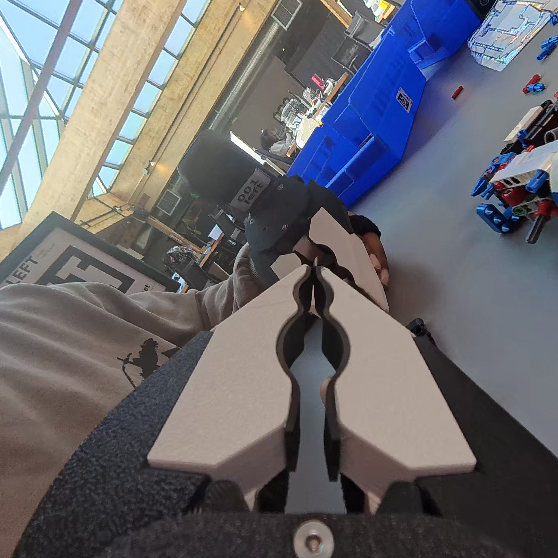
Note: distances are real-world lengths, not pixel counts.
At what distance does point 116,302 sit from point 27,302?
83 millimetres

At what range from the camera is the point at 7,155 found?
5.529m

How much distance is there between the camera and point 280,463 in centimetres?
7.1

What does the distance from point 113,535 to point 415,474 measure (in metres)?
0.050

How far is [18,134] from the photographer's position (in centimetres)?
545.1

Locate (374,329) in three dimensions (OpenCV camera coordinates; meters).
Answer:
(0.028, 0.015, 0.094)

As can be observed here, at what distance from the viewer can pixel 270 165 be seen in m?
4.907

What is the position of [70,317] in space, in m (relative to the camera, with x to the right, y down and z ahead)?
(-0.217, 0.043, 0.395)

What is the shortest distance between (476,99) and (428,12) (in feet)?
0.865

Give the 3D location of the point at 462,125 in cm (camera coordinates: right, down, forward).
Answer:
(19.4, -15.9, 35.2)

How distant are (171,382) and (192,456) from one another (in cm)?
2.1

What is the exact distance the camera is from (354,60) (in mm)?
5004

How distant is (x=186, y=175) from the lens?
0.264 metres

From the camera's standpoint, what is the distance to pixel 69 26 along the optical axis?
16.480 ft

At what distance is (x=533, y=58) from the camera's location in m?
0.305

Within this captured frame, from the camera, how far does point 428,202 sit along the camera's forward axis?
0.313 m
